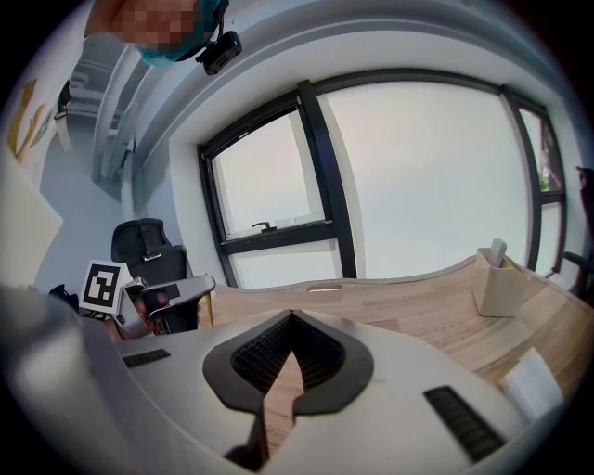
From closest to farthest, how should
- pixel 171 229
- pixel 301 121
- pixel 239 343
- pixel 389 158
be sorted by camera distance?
pixel 239 343 < pixel 389 158 < pixel 301 121 < pixel 171 229

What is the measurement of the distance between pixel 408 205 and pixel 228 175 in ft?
3.69

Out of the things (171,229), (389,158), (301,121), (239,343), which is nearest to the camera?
(239,343)

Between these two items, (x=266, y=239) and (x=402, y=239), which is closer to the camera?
(x=402, y=239)

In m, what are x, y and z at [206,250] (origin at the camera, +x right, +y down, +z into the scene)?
(-0.622, 0.072, 0.875)

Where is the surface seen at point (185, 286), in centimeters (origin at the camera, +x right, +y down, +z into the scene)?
(-14.7, 6.1, 15.3)

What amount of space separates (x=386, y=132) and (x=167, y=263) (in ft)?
4.32

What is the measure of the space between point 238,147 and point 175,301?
1.01m

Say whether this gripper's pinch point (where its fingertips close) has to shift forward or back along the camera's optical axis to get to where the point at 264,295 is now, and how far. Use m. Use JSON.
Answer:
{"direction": "forward", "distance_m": 0.368}

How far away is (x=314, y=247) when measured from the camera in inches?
31.15

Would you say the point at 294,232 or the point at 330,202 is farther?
the point at 294,232

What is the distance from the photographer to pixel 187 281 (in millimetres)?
159

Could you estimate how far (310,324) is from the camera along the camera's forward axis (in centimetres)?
8.2

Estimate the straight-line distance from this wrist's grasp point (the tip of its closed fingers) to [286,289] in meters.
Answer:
0.40

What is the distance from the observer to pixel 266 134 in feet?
2.39

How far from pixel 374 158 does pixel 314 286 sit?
666 mm

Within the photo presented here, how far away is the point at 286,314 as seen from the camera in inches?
3.77

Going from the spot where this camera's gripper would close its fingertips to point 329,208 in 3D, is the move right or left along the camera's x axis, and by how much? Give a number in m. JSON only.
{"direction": "right", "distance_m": 0.169}

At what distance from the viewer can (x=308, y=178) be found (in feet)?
2.36

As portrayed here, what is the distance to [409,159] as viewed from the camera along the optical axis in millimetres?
521

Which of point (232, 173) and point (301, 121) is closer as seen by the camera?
point (301, 121)

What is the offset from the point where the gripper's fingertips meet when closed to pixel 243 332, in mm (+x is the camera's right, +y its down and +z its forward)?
(-24, 1, -35)

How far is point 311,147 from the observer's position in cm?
63.6

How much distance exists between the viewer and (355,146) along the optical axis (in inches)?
23.69

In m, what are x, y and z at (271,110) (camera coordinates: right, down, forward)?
(-0.145, -0.761, 0.641)

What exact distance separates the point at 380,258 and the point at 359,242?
15.0 cm

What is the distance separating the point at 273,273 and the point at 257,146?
84.0 cm
